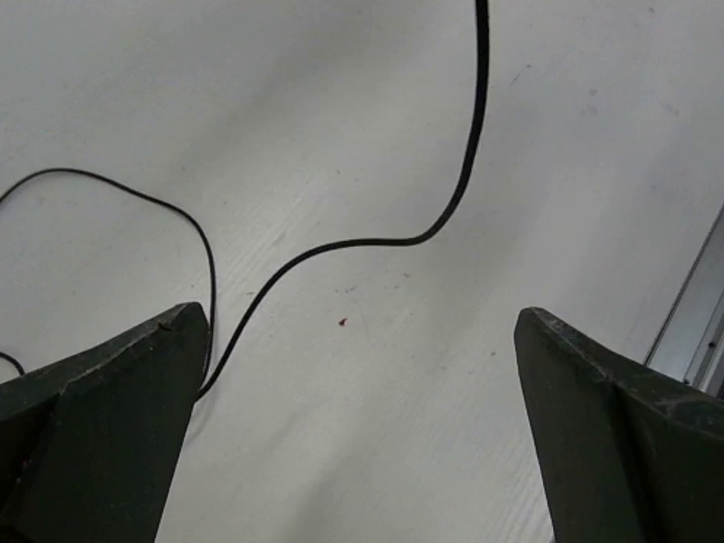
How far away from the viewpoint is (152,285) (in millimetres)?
333

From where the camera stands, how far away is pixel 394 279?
0.33m

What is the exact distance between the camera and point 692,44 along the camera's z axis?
0.40 m

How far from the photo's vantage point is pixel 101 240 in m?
0.35

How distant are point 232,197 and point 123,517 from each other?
0.27 metres

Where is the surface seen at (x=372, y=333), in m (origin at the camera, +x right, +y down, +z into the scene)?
(0.006, 0.034, 0.318)

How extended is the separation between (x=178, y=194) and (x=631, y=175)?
286mm

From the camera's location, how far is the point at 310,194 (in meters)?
0.36

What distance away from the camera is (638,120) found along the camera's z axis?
375 mm

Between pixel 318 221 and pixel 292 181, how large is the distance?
34 millimetres

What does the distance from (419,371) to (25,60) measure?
0.35m

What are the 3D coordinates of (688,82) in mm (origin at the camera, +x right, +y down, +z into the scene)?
(228, -132, 387)

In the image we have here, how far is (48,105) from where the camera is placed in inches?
15.39

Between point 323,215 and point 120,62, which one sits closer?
point 323,215

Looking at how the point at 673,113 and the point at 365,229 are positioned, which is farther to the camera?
the point at 673,113

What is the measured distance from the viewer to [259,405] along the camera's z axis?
0.30 metres

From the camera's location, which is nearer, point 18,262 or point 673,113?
point 18,262
